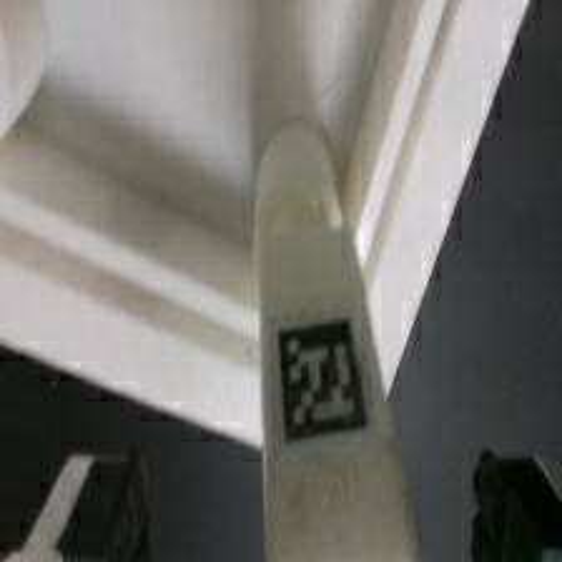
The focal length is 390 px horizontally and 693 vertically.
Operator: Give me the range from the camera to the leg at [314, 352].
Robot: 102 mm
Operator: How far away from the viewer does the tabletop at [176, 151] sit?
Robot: 156 mm
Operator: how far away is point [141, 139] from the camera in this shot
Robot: 153 mm
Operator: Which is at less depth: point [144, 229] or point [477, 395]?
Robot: point [144, 229]
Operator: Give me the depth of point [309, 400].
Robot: 96 mm
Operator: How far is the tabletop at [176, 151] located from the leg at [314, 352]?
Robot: 83 mm
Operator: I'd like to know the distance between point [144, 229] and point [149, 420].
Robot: 73 mm
